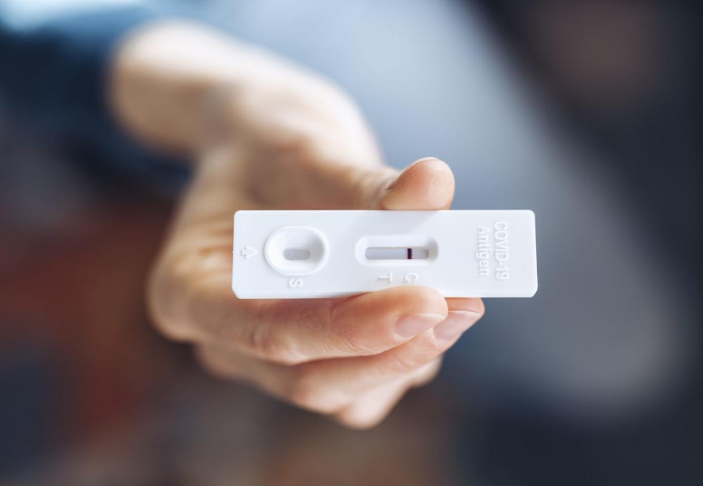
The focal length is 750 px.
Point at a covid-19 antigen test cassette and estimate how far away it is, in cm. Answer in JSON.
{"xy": [384, 253], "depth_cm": 18.1}
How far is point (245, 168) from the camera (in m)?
0.247
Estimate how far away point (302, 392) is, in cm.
21.3
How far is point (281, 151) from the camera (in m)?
0.240
